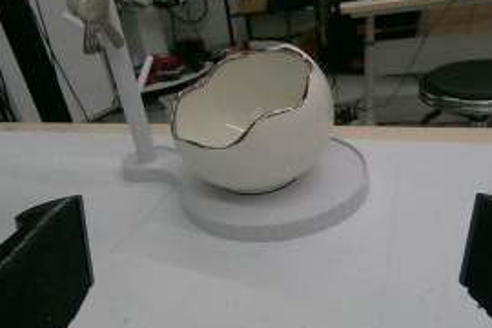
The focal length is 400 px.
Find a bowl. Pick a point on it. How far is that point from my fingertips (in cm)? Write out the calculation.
Where the fingertips would meet: at (264, 217), depth ≈ 11.2 cm
Bowl: at (239, 108), depth ≈ 36.4 cm
Forward = object depth - fingertip depth = 36.4 - 11.2 = 25.2 cm
Right of the fingertips ≈ -0.3 cm
Down from the fingertips ≈ -8.5 cm
Distance = √(forward² + right² + down²) = √(25.2² + (-0.3)² + (-8.5)²) = 26.6 cm
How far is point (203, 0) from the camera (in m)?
3.161
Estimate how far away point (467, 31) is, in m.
1.734
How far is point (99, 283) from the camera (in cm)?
28.6
